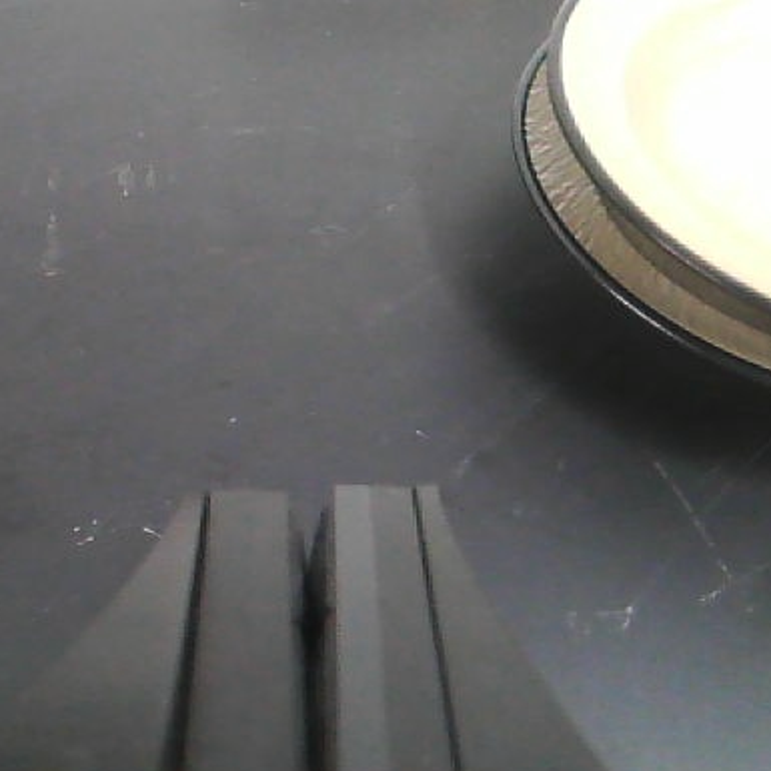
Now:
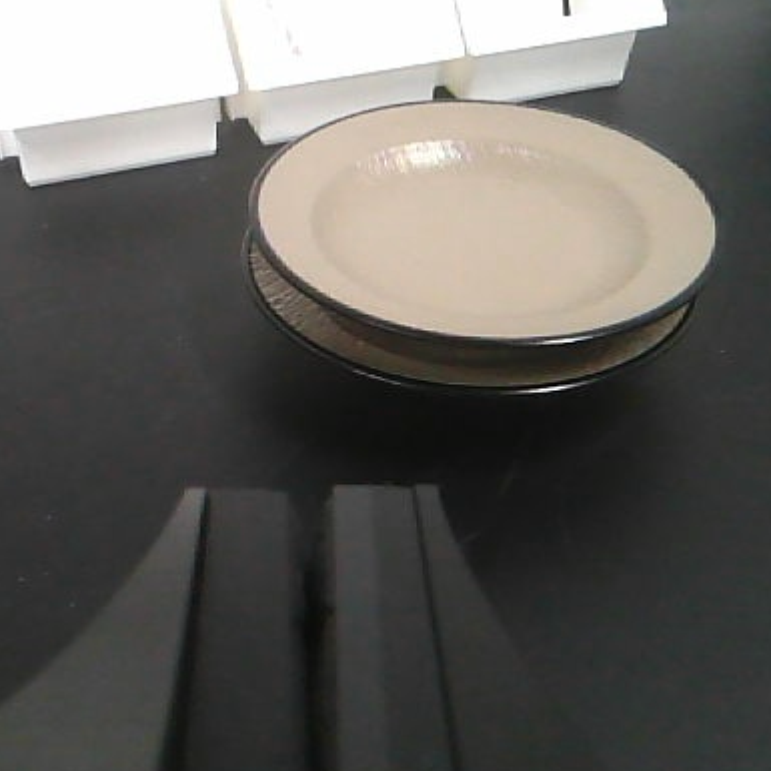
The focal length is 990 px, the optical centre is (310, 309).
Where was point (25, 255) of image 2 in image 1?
[218, 42]
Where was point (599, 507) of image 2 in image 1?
out of view
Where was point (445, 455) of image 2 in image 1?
[736, 440]
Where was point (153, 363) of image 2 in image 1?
[368, 229]
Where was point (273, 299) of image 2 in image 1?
[556, 194]
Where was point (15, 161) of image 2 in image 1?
out of view
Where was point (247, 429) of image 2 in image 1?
[482, 348]
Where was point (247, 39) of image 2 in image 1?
out of view
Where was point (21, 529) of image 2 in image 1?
[200, 431]
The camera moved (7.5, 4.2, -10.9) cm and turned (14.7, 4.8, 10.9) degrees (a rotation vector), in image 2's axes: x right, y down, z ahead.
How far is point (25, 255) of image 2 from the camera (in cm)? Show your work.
Same point in image 1: (218, 42)
Lens distortion: small
With the camera's turn undone = (218, 42) rotated by (-14.7, -4.8, -10.9) degrees = (114, 329)
Shift in x = 114 - 25 = 89 px
Pixels from centre = 114 - 310 = -196 px
Depth = (focal length * move right - pixels from centre * move ahead) / shift = (990 * 7.5 - (-196) * (-10.9)) / 89 = (7425 - 2136.4) / 89 = 5288.6 / 89 = 59.4 cm
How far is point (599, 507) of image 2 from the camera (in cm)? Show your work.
Same point in image 1: out of view, so can't triangulate
Estimated depth ~ 42.9 cm
